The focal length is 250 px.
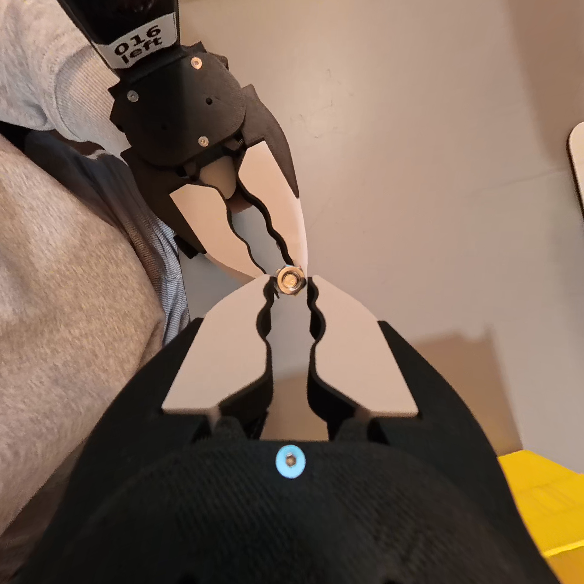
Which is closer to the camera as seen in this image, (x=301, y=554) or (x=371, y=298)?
(x=301, y=554)

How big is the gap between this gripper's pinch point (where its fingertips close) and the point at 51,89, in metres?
0.237

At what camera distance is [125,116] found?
139mm

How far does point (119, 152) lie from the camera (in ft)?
0.687

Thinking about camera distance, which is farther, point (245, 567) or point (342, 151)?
point (342, 151)

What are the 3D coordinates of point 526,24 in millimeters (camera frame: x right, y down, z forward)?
(293, -334, 305)

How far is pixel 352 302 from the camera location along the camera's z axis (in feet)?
0.350

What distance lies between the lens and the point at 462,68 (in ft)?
0.975

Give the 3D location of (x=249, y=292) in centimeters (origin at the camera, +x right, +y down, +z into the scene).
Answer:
(-1.9, 0.0, 11.1)

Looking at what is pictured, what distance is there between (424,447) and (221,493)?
1.78 inches

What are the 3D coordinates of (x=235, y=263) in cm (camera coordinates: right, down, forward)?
(-3.7, -1.9, 16.1)

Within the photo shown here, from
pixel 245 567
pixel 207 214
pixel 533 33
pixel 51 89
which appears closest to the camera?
pixel 245 567

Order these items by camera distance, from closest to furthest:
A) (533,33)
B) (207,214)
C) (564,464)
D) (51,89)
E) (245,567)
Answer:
(245,567) < (207,214) < (51,89) < (564,464) < (533,33)

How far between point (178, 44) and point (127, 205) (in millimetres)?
237

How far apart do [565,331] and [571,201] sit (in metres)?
0.159

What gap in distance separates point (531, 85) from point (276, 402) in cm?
49.1

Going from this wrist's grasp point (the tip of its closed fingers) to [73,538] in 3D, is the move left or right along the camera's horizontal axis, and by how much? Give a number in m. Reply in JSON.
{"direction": "left", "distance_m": 0.038}

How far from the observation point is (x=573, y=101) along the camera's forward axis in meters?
0.306

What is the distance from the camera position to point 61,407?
0.181 metres

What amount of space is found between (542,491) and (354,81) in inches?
17.88

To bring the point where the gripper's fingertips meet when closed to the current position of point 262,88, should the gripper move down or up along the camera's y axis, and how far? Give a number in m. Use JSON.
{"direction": "up", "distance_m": 0.225}

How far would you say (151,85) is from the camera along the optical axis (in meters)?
0.139

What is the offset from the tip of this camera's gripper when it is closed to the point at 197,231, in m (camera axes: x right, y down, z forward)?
(-0.060, -0.031, 0.010)

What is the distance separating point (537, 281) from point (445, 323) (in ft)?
0.418

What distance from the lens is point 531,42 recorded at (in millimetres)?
305

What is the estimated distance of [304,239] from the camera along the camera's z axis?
0.167m

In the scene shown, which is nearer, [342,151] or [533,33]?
[342,151]
